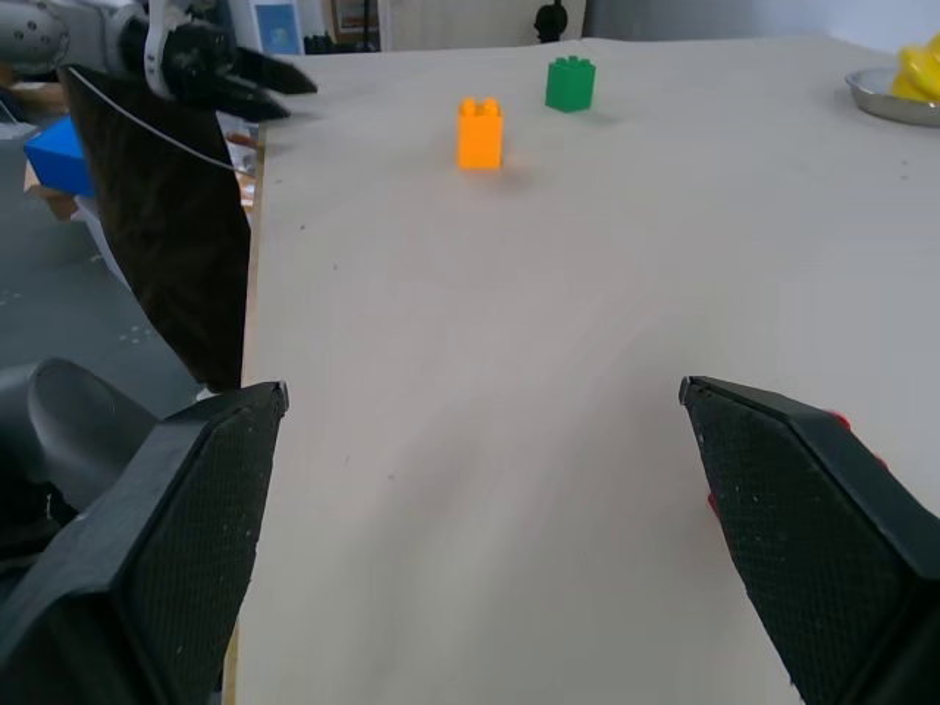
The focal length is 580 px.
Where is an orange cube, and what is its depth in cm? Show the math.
Position in the image: (478, 118)
Opposite edges: (479, 103), (479, 168)
Size in the image = 168 - 103 = 65 px
True size ~ 4.5 cm
Distance = focal length * true size / size in the image = 580 * 4.5 / 65 = 40.2 cm
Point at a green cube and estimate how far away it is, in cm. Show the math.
Position in the image: (569, 91)
Opposite edges: (566, 112), (574, 57)
Size in the image = sqrt((574 - 566)**2 + (112 - 57)**2) = 56 px
True size ~ 4.7 cm
Distance = focal length * true size / size in the image = 580 * 4.7 / 56 = 48.7 cm
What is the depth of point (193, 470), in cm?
6.8
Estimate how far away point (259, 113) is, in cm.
47.5
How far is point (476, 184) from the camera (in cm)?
40.1
